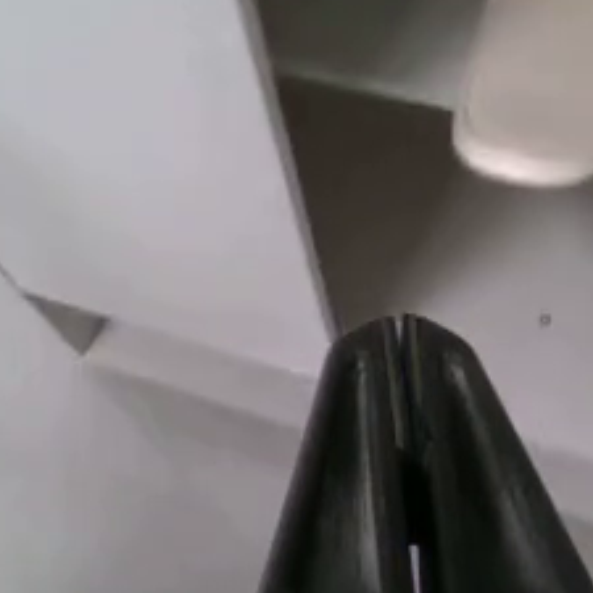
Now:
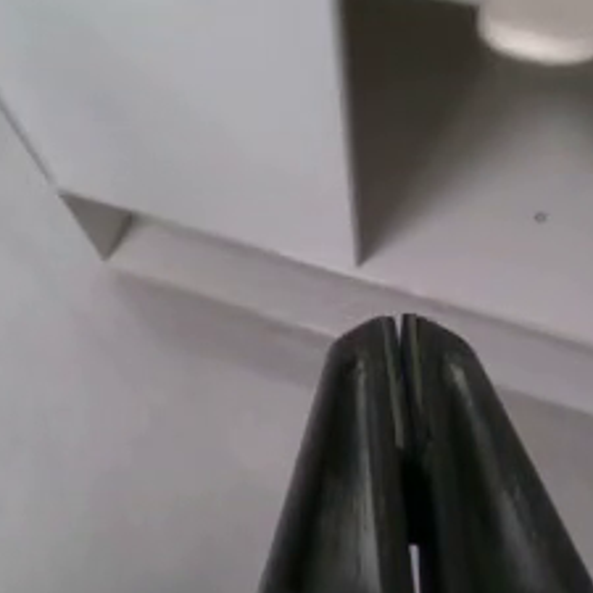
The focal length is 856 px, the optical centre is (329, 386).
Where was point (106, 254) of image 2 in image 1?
[81, 351]
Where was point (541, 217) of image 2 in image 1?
[544, 323]
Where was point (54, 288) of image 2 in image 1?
[27, 389]
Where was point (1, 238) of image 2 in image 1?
out of view
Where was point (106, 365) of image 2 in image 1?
[79, 473]
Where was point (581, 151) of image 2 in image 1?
[588, 249]
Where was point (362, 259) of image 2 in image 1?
hidden
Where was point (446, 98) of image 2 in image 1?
[440, 191]
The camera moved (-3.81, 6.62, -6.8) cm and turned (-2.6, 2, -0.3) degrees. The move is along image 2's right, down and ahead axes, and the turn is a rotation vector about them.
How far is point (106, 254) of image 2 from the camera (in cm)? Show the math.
Match in image 1: (81, 351)
Lens distortion: small
With the camera's turn undone = (81, 351) rotated by (2.6, -2, 0.3) degrees = (48, 310)
Disparity in x = 48 − 106 = -58 px
Pixels from centre = 48 − 329 = -281 px
Depth = (focal length × move right − pixels from centre × move ahead) ÷ disparity = (856 × (-3.81) − (-281) × (-6.8)) ÷ (-58) = (-3261.36 − 1910.8) ÷ (-58) = -5172.16 ÷ (-58) = 89.2 cm
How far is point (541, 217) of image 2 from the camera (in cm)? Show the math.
Match in image 1: (544, 323)
Lens distortion: small
With the camera's turn undone = (544, 323) rotated by (2.6, -2, 0.3) degrees = (514, 286)
Disparity in y = 286 − 217 = 69 px
Pixels from centre = 286 − 386 = -100 px
Depth = (focal length × move down − pixels from centre × move ahead) ÷ disparity = (856 × 6.62 − (-100) × (-6.8)) ÷ 69 = (5666.72 − 680) ÷ 69 = 4986.72 ÷ 69 = 72.3 cm
